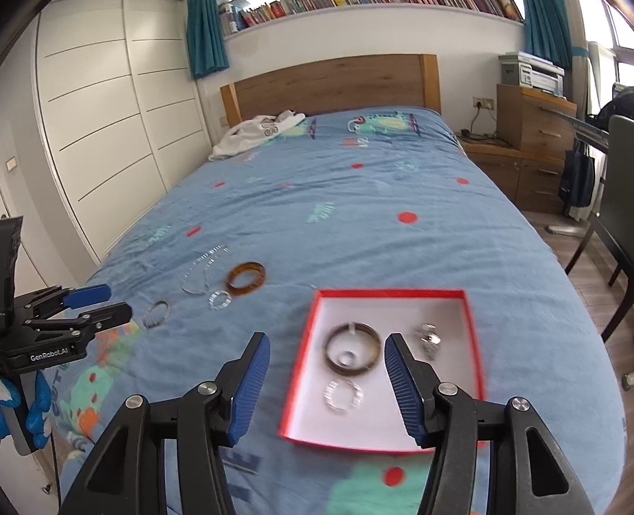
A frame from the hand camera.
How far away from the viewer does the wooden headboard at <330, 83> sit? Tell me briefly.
Roughly 1483 mm from the viewpoint.
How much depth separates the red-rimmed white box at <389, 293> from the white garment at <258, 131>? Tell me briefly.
The white garment at <258, 131> is 1060 mm farther back.
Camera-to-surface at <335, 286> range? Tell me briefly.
Roughly 404 mm from the viewpoint.
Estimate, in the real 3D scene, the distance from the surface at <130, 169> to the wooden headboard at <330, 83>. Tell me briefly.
approx 1391 mm
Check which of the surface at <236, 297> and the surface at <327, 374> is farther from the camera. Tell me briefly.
That would be the surface at <236, 297>.
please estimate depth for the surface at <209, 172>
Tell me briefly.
Its depth is about 1191 mm.
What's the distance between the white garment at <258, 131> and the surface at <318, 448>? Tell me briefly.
That's roughly 1552 mm.
